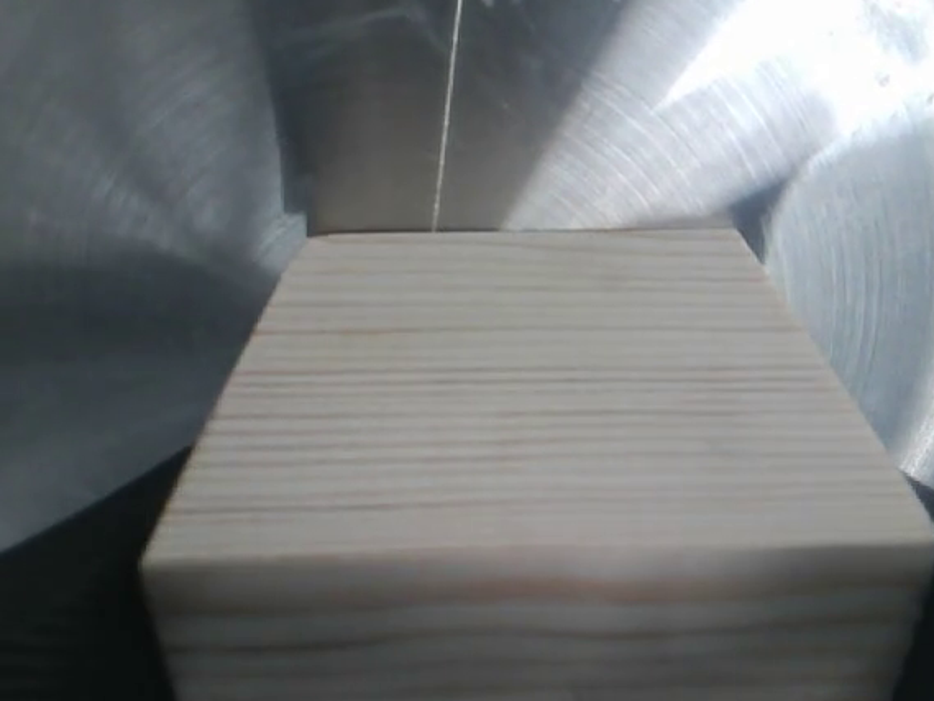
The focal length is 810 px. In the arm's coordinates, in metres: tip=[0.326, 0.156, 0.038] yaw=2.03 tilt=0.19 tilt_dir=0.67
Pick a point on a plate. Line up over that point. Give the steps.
Plate: at (150, 194)
Going straight down, the gripper lands at: (521, 368)
Offset right in the image ≈ -0.063 m
Offset up in the image ≈ 0.035 m
Image right, in the arm's axes = (cos(yaw), sin(yaw)) = (cos(2.03), sin(2.03)) = (-0.443, 0.896)
Image up, in the arm's axes = (-sin(yaw), cos(yaw)) = (-0.896, -0.443)
Move = offset right * image right + offset up * image up = -0.063 * (-0.443, 0.896) + 0.035 * (-0.896, -0.443) = (-0.003, -0.072) m
Target = tip + move = (0.326, 0.156) + (-0.003, -0.072) = (0.323, 0.084) m
Distance to move = sqrt((-0.003)^2 + (-0.072)^2) = 0.072 m
Lined up before the move (within 0.02 m)? 0.072 >= 0.02, so no
